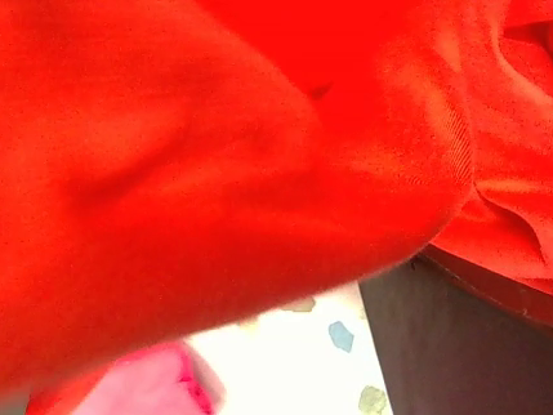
fingertips → the magenta cloth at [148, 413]	16.2 centimeters
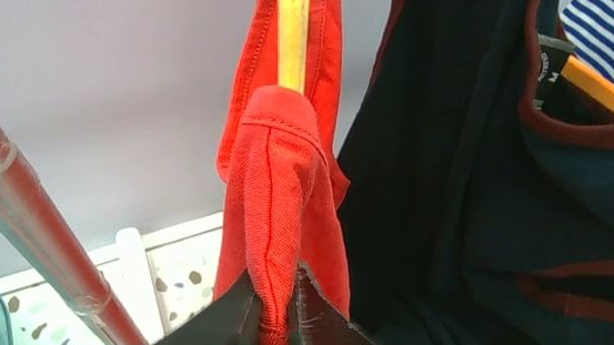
fingertips → the blue-striped garment at [606, 19]	39.3 centimeters
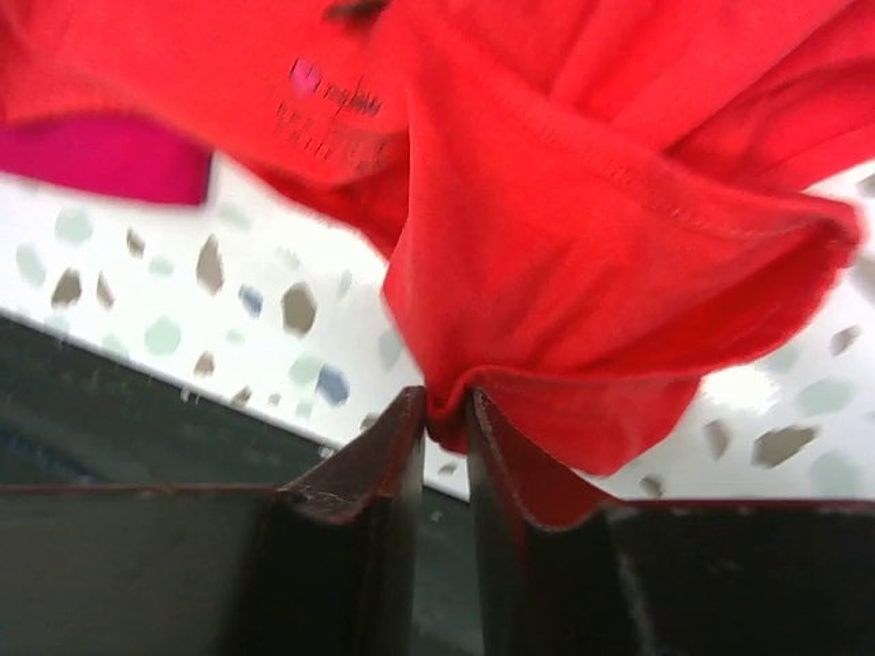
fingertips → the magenta cloth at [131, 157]	14.9 centimeters
